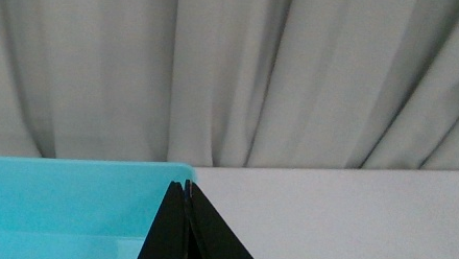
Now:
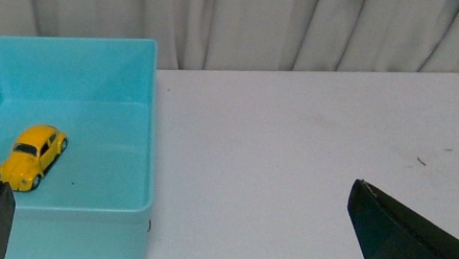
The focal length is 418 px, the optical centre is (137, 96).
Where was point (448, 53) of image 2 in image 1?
out of view
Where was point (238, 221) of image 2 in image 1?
out of view
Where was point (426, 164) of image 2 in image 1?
out of view
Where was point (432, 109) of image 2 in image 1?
out of view
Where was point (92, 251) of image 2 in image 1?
out of view
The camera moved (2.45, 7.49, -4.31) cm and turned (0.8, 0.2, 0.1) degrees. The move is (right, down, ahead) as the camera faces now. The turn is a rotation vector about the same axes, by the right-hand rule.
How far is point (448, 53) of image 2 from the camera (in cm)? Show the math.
Match in image 1: out of view, so can't triangulate
Estimated depth ≈ 65.2 cm
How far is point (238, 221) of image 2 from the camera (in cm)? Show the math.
Match in image 1: out of view, so can't triangulate
Estimated depth ≈ 42.3 cm
